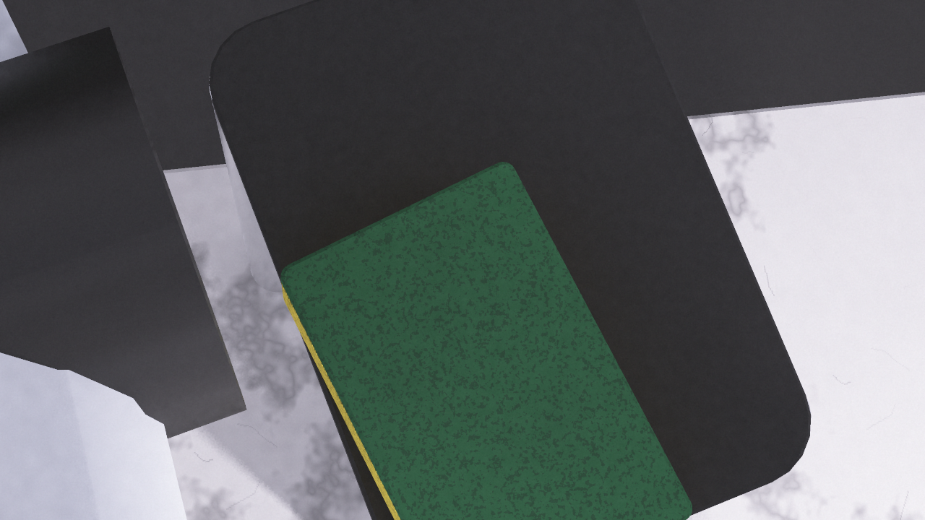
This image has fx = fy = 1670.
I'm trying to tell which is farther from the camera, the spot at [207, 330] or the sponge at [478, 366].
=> the sponge at [478, 366]
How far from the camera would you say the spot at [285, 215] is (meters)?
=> Looks like 0.448 m.
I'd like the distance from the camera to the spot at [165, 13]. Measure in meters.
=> Somewhere near 1.543 m.
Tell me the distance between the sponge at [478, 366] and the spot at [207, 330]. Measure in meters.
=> roughly 0.112 m
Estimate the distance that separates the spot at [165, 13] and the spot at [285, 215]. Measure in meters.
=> It comes to 1.138 m.
